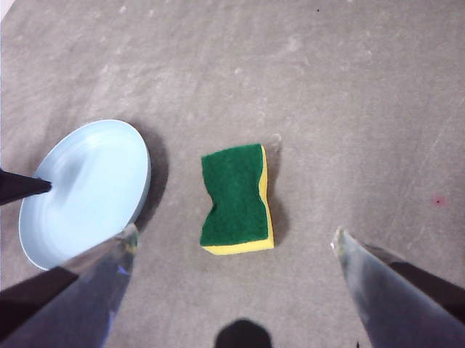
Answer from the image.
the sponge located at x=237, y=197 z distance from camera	0.309 m
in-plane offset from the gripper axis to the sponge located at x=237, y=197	0.001 m to the left and 0.061 m down
